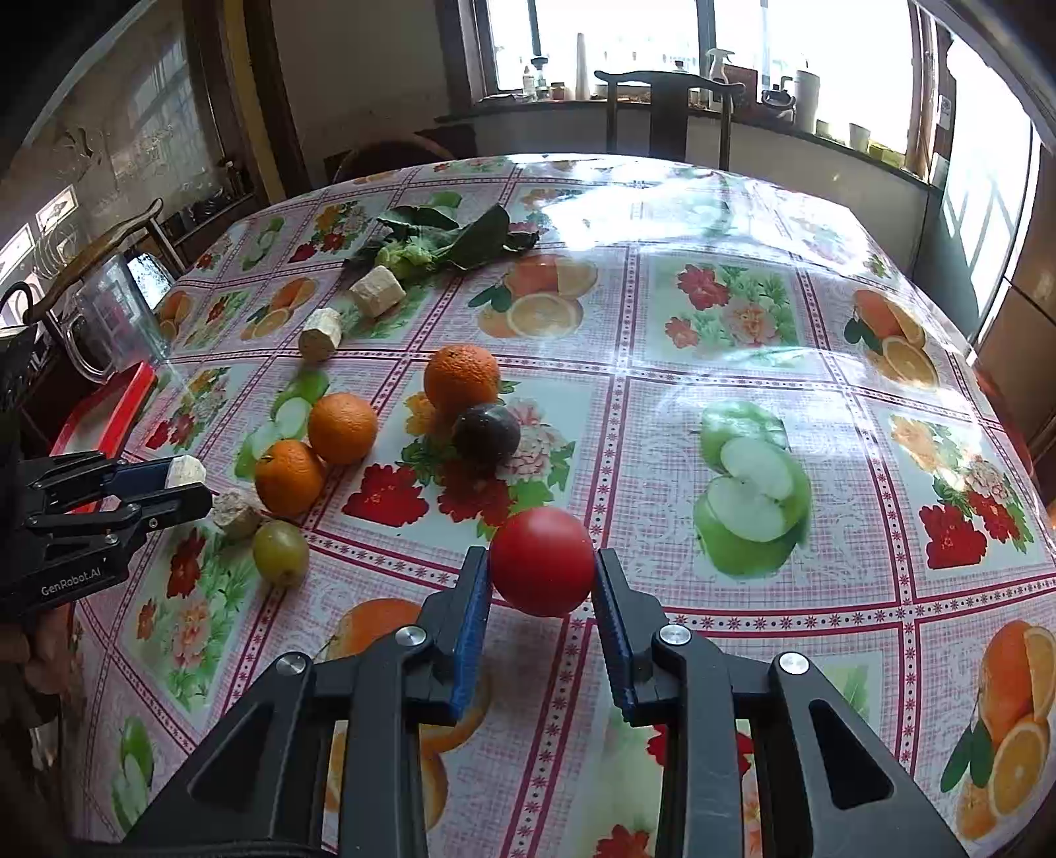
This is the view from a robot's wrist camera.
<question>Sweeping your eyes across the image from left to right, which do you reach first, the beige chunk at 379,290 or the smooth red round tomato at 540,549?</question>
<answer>the beige chunk</answer>
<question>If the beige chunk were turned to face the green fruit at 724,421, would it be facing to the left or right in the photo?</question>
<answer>right</answer>
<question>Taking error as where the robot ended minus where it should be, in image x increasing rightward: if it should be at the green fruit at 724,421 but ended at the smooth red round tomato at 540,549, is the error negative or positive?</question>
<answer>negative</answer>
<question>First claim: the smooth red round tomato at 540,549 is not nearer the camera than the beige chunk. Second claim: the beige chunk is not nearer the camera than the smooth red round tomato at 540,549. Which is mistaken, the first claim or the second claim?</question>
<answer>the first claim</answer>
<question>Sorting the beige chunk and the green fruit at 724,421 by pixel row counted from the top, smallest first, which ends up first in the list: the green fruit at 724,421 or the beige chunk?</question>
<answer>the beige chunk</answer>
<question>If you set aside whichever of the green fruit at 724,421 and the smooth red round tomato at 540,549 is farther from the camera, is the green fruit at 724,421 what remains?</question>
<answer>no</answer>
